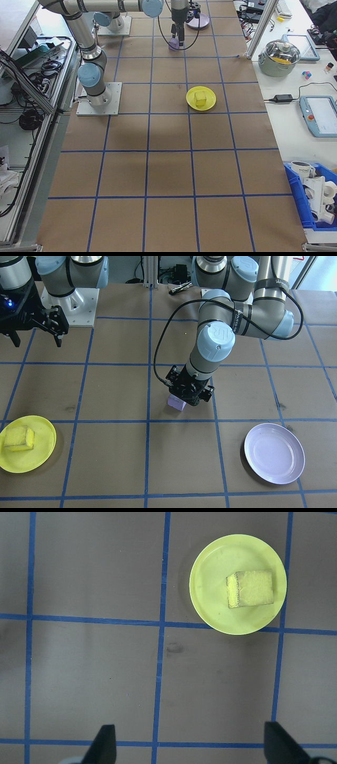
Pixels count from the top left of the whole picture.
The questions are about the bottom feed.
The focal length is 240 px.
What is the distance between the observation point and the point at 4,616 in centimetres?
44.4

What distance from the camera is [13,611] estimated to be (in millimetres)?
444

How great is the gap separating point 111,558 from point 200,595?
0.180 m

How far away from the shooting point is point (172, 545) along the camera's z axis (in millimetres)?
455

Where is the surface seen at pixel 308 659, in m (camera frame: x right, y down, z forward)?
(0.278, 0.044, 0.491)

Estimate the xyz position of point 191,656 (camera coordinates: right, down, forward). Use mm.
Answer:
(41, 38, 474)

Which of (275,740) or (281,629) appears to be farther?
(281,629)

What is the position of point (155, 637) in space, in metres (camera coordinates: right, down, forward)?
(-0.030, -0.001, 0.466)

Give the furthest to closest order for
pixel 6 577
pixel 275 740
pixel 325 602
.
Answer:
pixel 325 602, pixel 6 577, pixel 275 740

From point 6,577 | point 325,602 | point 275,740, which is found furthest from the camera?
point 325,602

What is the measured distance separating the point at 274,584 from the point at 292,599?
51mm

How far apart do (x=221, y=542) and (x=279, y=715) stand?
362mm

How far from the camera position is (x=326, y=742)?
1.672 feet

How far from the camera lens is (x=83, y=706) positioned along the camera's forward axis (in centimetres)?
46.7

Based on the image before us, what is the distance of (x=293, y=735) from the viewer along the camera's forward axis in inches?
19.77

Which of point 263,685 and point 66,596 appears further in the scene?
point 263,685

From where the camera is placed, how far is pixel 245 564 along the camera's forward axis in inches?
18.31

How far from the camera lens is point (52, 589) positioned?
446 mm

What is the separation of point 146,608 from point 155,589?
0.132 feet

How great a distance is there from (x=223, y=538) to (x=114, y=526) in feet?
0.659

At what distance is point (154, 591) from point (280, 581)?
0.782 feet

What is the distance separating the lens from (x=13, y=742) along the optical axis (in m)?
0.463

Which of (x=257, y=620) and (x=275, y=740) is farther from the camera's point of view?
(x=257, y=620)
